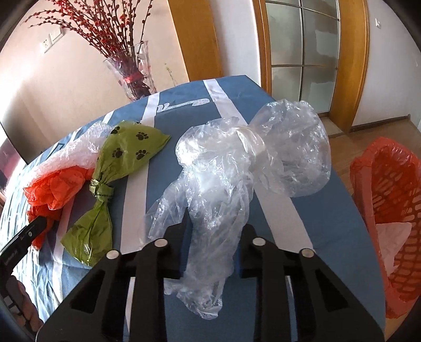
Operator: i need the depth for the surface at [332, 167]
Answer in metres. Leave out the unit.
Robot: 0.138
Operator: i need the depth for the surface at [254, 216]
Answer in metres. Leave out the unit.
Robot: 0.125
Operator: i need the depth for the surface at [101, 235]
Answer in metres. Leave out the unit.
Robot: 0.123
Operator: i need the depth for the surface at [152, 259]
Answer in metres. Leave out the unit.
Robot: 0.063
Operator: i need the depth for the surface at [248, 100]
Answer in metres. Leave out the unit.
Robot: 0.247
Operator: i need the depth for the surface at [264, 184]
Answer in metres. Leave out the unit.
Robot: 0.139
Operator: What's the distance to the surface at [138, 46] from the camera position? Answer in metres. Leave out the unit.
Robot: 0.295
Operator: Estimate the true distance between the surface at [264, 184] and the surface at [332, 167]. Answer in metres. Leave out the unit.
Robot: 0.085
